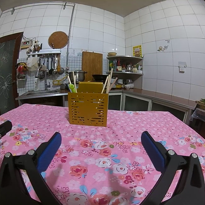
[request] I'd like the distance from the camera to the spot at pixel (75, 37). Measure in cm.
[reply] The spot at pixel (75, 37) is at a depth of 147.0 cm.
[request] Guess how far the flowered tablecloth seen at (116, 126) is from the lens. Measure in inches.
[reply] From the viewpoint of this photo, the flowered tablecloth seen at (116, 126) is 14.5 in away.
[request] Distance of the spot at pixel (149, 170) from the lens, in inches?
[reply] The estimated depth of the spot at pixel (149, 170) from the camera is 6.2 in.
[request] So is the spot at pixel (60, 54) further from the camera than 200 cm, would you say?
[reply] no
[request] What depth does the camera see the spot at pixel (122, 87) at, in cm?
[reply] The camera is separated from the spot at pixel (122, 87) by 183.3 cm.
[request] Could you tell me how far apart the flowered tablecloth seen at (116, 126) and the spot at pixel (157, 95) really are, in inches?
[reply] Measured point to point, the flowered tablecloth seen at (116, 126) and the spot at pixel (157, 95) are 42.2 in apart.
